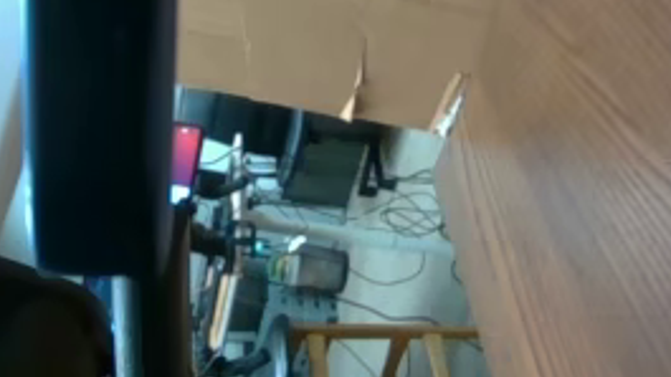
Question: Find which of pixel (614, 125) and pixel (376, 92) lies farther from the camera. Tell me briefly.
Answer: Farther: pixel (376, 92)

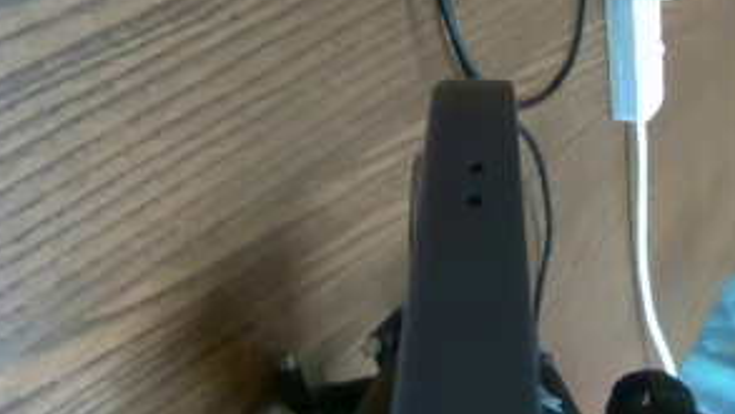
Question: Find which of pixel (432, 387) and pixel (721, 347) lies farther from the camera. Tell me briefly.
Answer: Farther: pixel (721, 347)

